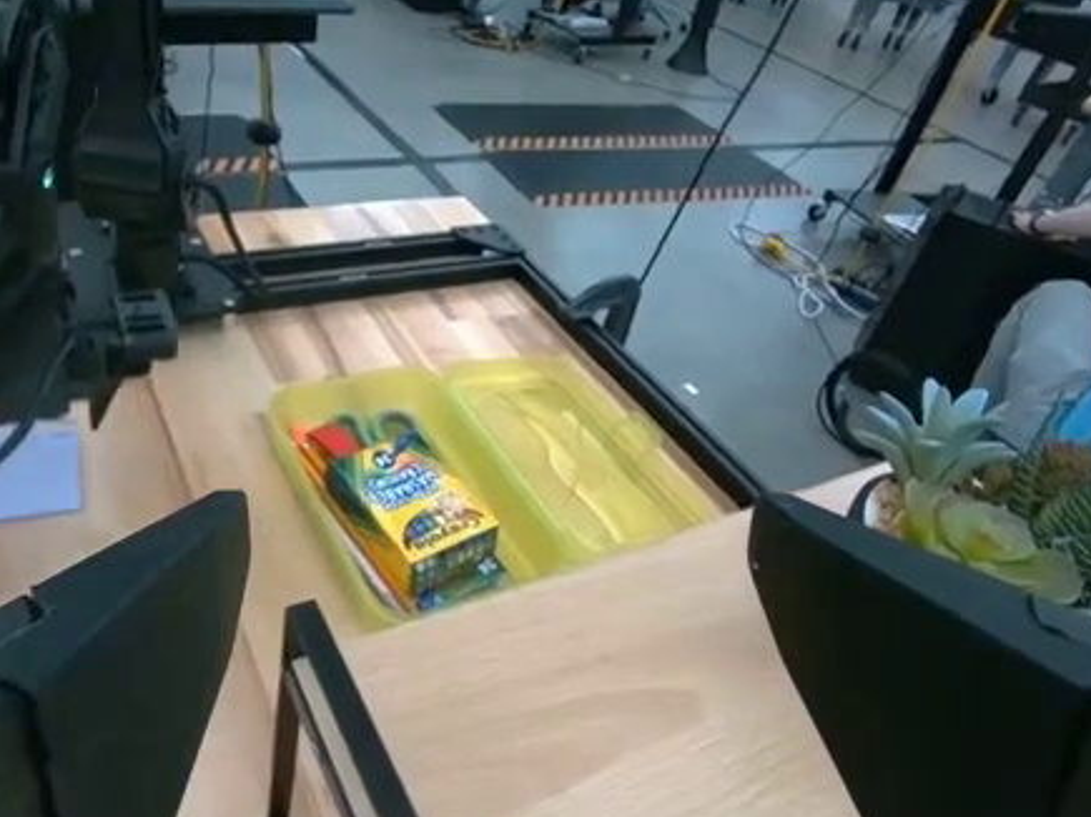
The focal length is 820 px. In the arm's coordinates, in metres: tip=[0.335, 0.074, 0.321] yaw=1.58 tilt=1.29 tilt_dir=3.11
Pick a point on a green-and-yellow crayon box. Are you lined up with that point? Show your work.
Green-and-yellow crayon box: pixel (400, 509)
Where the gripper would land if lowered straight down: below the picture
Error right in the picture ≈ 0.008 m
Error up in the picture ≈ 0.291 m
Picture right, in the arm's axes = (cos(yaw), sin(yaw)) = (cos(1.58), sin(1.58)) = (-0.009, 1.000)
Picture up, in the arm's axes = (-sin(yaw), cos(yaw)) = (-1.000, -0.009)
Move = error right · picture right + error up · picture up = 0.008 · (-0.009, 1.000) + 0.291 · (-1.000, -0.009) = (-0.291, 0.005) m
Goal = tip + move = (0.335, 0.074) + (-0.291, 0.005) = (0.044, 0.079) m
Length of the move = √((-0.291)² + 0.005²) = 0.291 m
Lined up (within 0.02 m)? 0.291 ≥ 0.02, so no
